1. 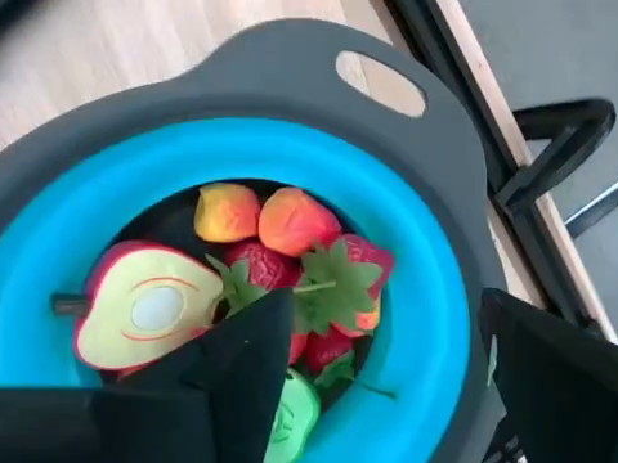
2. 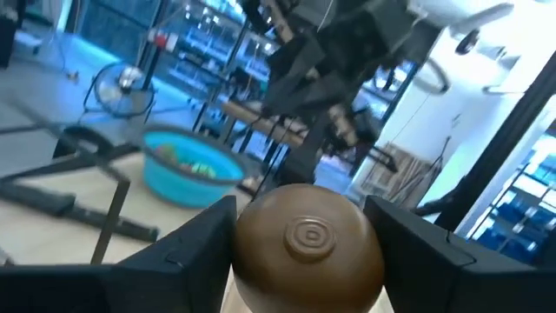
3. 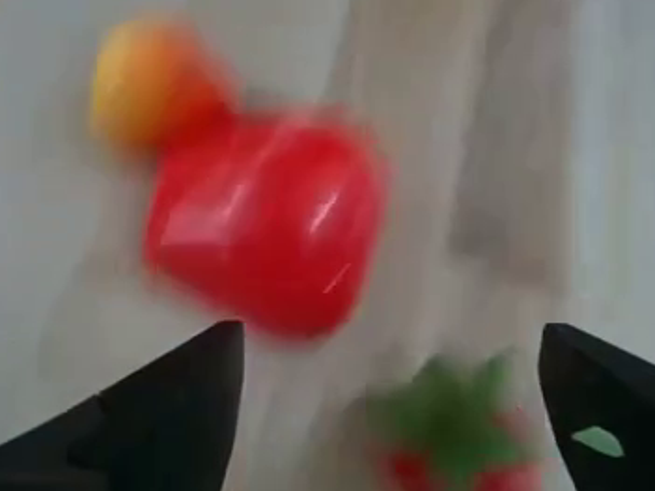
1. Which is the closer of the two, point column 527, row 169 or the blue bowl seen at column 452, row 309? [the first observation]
The blue bowl seen at column 452, row 309.
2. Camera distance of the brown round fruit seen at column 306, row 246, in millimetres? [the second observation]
78 mm.
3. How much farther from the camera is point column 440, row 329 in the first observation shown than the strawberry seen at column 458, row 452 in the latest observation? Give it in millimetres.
47 mm.
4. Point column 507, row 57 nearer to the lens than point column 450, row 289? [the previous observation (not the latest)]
No.
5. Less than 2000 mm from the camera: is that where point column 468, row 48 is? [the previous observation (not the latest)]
No.
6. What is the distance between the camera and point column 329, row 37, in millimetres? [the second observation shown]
254 mm.
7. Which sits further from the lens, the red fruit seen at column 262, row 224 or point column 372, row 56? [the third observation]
Point column 372, row 56.
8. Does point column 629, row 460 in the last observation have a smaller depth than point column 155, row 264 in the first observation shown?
Yes.
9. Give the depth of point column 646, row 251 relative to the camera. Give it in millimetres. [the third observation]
182 mm.
